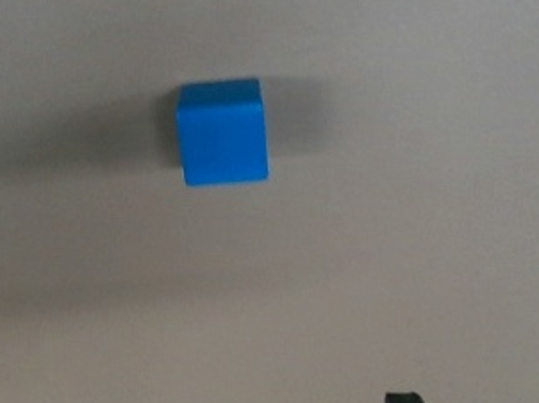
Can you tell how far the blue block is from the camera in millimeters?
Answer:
393 millimeters
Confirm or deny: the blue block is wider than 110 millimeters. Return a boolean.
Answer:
False
